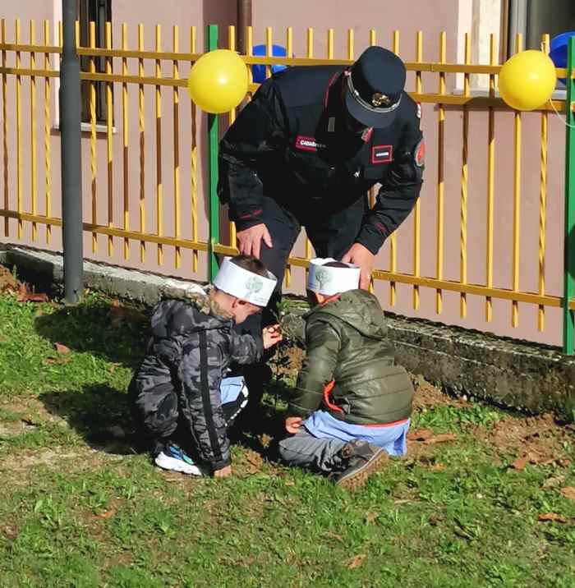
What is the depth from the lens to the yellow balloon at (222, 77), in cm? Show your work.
Edge pixels: (218, 49), (218, 114)
Real size across the line of sight ≈ 31.4 cm
Apparent size = 114 − 49 = 65 px
Focal length ≈ 1430 px
Depth = focal length × real size / apparent size = 1430 × 31.4 / 65 = 690.8 cm
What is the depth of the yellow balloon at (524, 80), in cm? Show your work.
Edge pixels: (527, 50), (527, 111)
Real size across the line of sight ≈ 27.2 cm
Apparent size = 111 − 50 = 61 px
Depth = focal length × real size / apparent size = 1430 × 27.2 / 61 = 637.6 cm
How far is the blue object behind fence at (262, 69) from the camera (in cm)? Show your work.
Edge pixels: (261, 44), (261, 83)
Real size across the line of sight ≈ 22.0 cm
Apparent size = 83 − 44 = 39 px
Depth = focal length × real size / apparent size = 1430 × 22.0 / 39 = 806.7 cm
